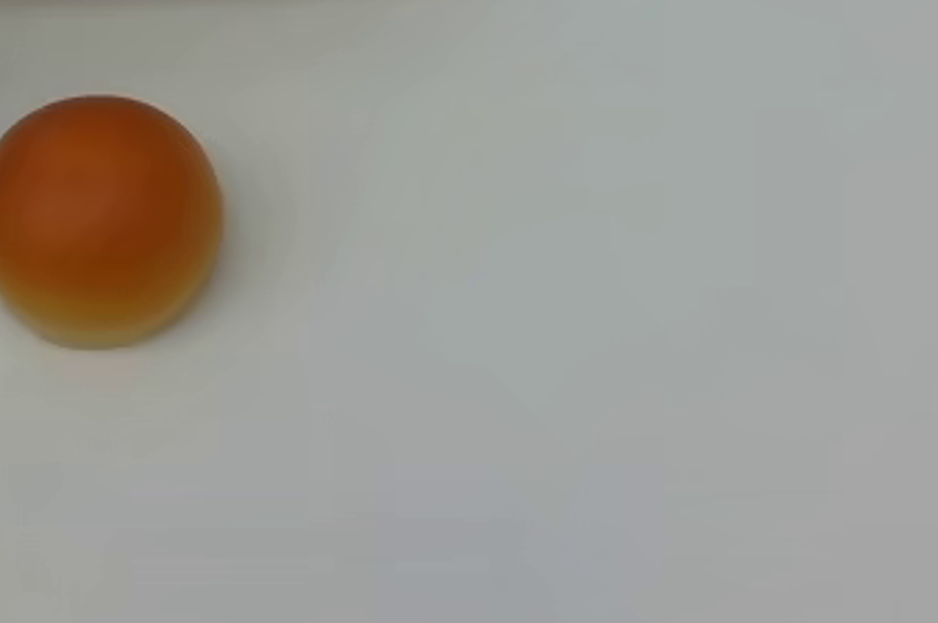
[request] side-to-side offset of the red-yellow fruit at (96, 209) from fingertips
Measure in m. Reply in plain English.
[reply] 0.056 meters to the left or so.
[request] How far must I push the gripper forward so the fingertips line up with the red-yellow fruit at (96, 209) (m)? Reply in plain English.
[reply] Estimated 0.276 meters.
